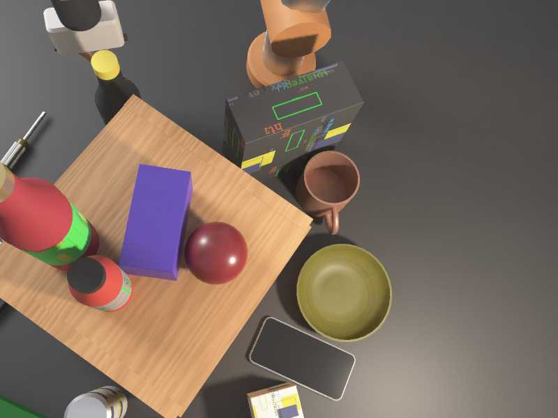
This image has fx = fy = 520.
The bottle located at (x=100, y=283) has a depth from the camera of 17.5 inches.
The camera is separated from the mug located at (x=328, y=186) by 33.6 inches.
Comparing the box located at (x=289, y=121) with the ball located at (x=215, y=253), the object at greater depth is the box.
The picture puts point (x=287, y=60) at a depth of 32.0 inches.
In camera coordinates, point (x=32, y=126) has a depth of 31.8 inches.
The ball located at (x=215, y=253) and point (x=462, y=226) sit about 20.0 inches from each other.
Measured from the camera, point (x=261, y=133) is 25.6 inches away.
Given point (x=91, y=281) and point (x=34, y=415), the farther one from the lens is point (x=34, y=415).
